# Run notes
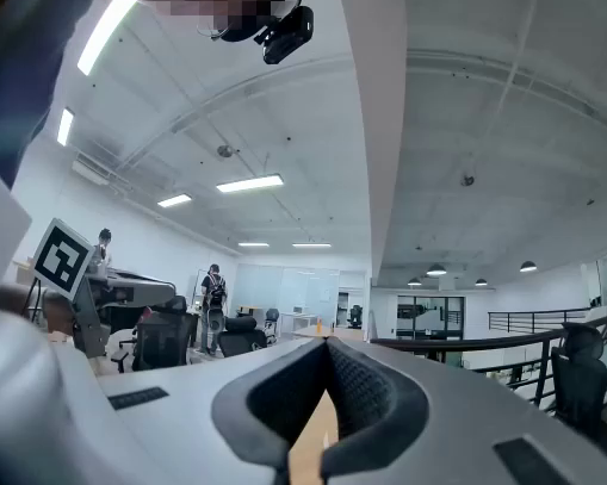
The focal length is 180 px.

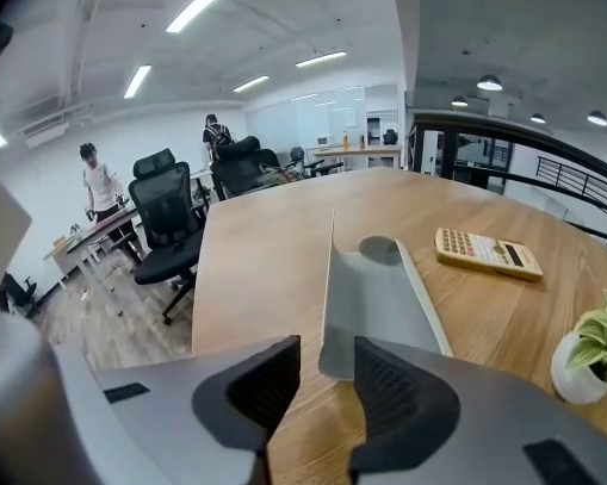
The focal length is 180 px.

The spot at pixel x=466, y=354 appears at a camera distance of 10cm.
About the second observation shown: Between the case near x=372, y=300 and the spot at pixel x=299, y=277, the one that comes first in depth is the case near x=372, y=300.
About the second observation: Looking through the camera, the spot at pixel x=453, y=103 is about 350cm away.
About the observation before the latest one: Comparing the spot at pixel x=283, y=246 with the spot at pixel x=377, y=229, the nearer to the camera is the spot at pixel x=377, y=229.
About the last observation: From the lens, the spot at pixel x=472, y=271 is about 16cm away.
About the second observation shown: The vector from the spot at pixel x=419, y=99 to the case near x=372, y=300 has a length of 722cm.
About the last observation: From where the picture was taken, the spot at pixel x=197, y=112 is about 440cm away.
